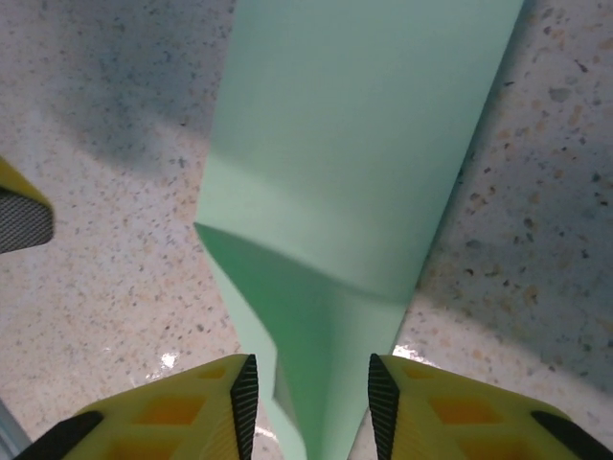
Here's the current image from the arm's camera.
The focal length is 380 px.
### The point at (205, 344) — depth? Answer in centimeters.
17.0 cm

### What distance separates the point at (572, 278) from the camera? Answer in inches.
3.8 in

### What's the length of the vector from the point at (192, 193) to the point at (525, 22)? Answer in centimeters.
13.1 cm

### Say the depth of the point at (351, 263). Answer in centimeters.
12.8 cm

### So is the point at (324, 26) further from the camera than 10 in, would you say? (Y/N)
N

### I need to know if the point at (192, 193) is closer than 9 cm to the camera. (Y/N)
N

